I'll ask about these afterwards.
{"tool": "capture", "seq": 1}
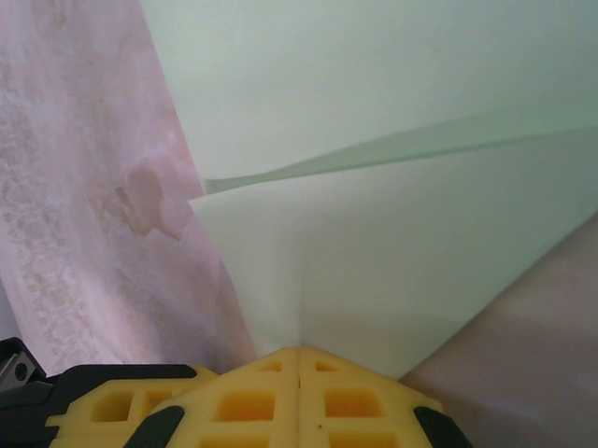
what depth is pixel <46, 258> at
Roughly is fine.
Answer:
269 millimeters
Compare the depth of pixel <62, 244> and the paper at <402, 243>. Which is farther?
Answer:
pixel <62, 244>
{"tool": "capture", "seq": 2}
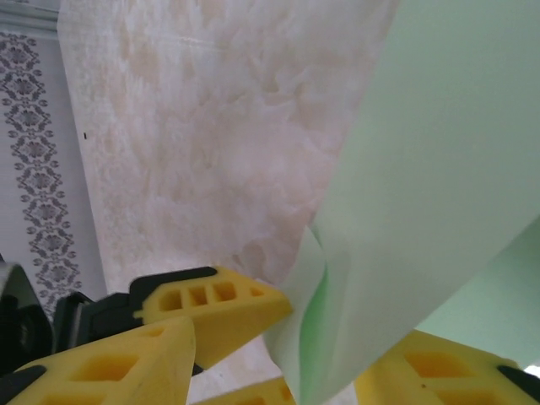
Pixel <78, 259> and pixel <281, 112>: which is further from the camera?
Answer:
pixel <78, 259>
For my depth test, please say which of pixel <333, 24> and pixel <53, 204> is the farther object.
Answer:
pixel <53, 204>
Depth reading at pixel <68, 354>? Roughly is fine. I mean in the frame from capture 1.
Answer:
319 millimeters
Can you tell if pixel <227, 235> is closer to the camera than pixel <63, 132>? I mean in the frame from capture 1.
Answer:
yep
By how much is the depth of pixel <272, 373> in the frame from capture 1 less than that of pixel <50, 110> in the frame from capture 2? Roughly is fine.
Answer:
507 millimeters
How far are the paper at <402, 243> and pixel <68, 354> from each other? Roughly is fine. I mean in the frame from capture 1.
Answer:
354 millimeters
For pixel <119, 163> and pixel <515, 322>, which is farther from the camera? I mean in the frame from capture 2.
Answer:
pixel <119, 163>
